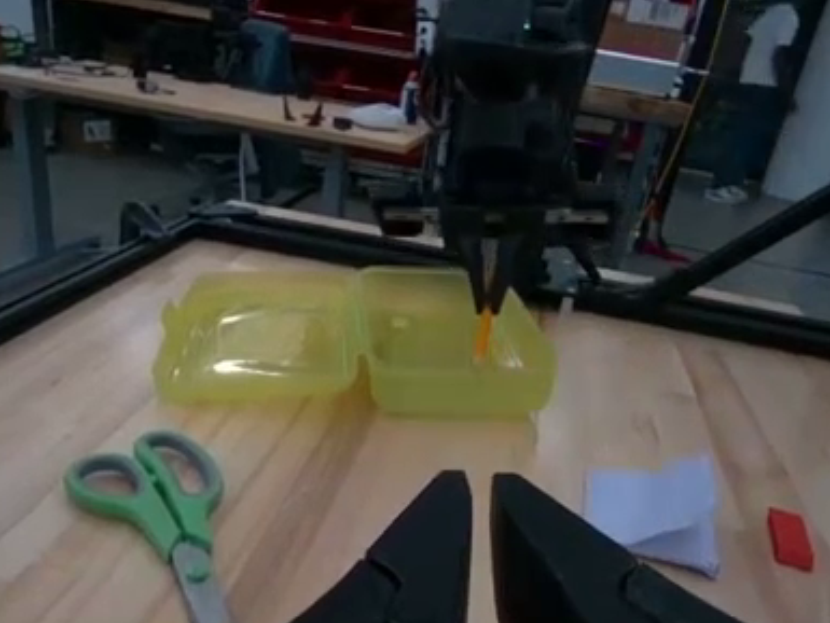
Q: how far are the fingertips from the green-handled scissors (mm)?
303 millimeters.
